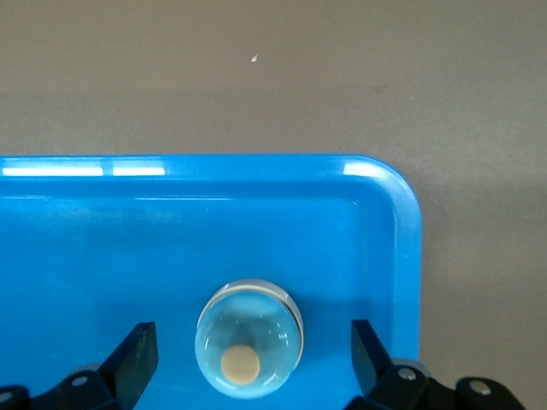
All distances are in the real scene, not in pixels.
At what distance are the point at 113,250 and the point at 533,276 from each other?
25.8 cm

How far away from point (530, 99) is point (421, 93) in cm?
6.2

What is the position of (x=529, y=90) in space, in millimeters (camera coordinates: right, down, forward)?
(147, -67, 190)

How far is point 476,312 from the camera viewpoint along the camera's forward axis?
199 millimetres

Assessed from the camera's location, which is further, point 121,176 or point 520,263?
point 520,263

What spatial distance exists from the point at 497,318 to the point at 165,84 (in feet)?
0.814

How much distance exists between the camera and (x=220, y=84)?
201mm

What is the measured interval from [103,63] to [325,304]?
20.4cm

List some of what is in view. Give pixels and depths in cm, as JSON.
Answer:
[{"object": "bell", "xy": [249, 340], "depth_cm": 16.8}]

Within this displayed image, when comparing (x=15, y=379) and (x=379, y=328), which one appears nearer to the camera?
(x=379, y=328)

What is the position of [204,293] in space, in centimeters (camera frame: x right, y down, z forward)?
(-4.4, 5.5, 20.7)

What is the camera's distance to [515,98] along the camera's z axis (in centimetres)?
19.1

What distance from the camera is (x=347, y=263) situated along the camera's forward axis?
0.654ft

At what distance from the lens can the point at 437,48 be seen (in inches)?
7.56

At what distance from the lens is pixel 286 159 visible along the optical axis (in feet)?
0.552

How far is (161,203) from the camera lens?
0.672 feet

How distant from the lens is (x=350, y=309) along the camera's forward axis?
0.201m
